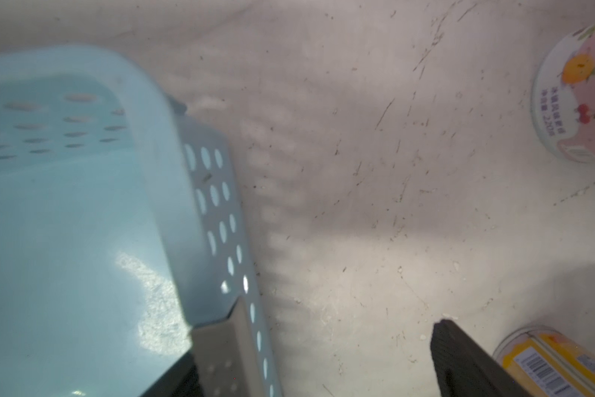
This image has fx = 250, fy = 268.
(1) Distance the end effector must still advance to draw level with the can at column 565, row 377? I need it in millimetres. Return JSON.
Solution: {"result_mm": 18}
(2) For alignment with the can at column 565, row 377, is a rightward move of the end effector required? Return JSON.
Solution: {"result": true}
